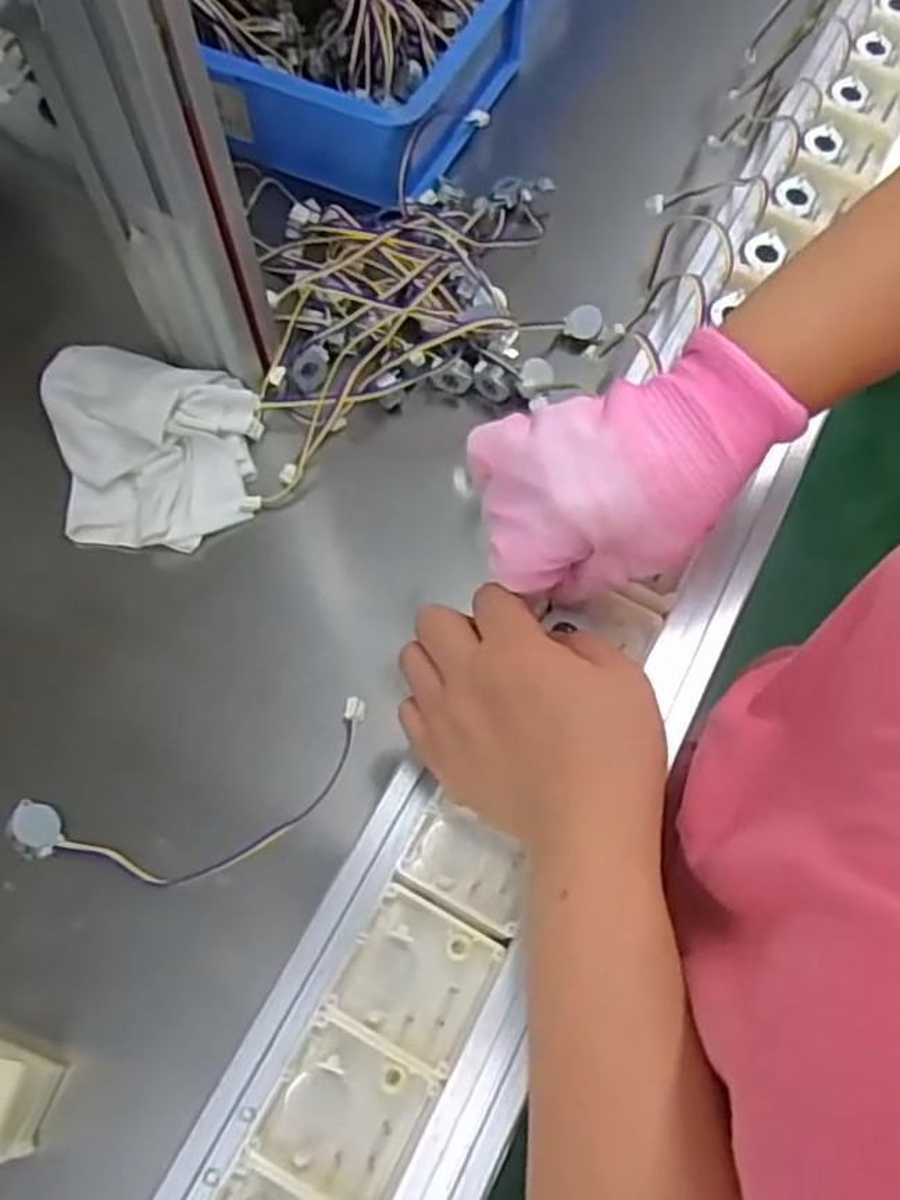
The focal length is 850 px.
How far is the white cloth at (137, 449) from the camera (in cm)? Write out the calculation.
Edge pixels: (49, 424), (262, 425)
Physical size: about 14.1 cm
Size in the image = sqrt((262 - 49)^2 + (425 - 424)^2) = 213 px
Depth = focal length * physical size / size in the image = 850 * 14.1 / 213 = 56.3 cm
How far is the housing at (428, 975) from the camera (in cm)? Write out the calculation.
Edge pixels: (450, 915), (382, 1037)
Physical size: about 5.2 cm
Size in the image = sqrt((450 - 382)^2 + (1037 - 915)^2) = 140 px
Depth = focal length * physical size / size in the image = 850 * 5.2 / 140 = 31.6 cm
